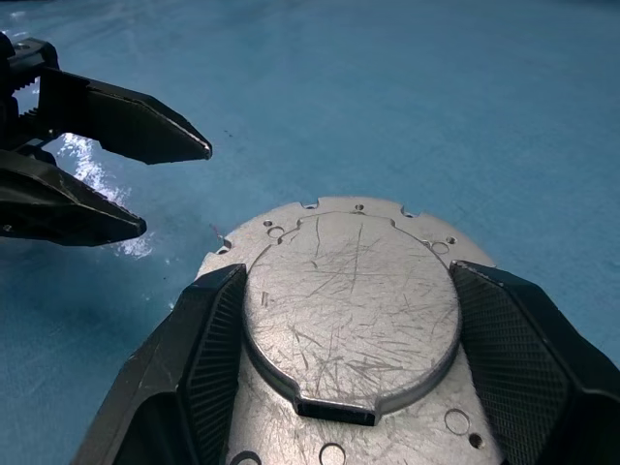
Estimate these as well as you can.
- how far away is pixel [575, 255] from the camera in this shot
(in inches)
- 6 inches
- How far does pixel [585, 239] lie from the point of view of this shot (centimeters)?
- 17 centimeters
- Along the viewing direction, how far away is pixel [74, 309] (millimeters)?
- 162 millimeters
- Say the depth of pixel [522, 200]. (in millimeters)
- 190 millimeters
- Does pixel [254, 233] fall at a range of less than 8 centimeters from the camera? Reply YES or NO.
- NO
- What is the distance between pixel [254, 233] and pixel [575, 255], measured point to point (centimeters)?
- 14 centimeters
